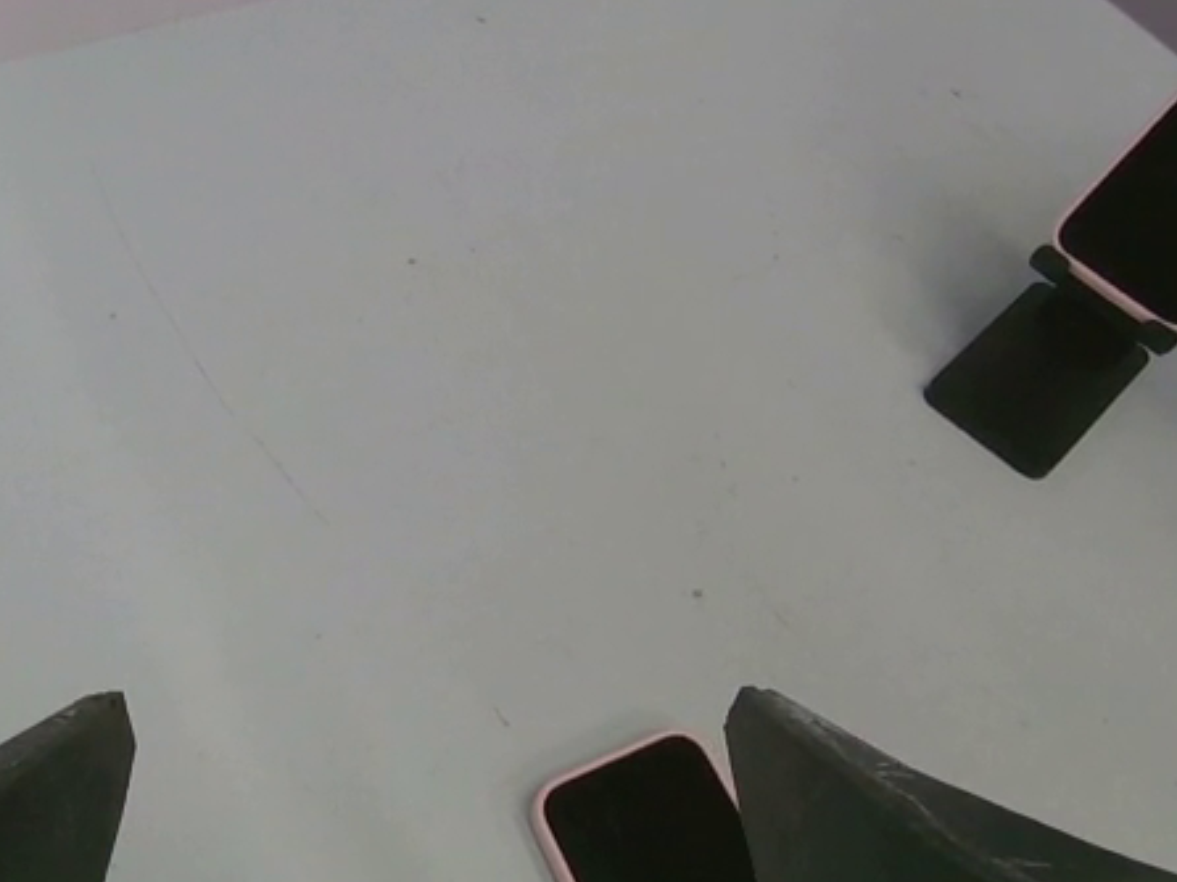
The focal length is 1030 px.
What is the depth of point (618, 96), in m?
0.608
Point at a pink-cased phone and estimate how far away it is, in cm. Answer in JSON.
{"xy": [1093, 278], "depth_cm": 44.8}
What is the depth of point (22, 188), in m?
0.536
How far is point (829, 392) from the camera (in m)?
0.509
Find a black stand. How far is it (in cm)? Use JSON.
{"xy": [1062, 352], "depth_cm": 52.2}
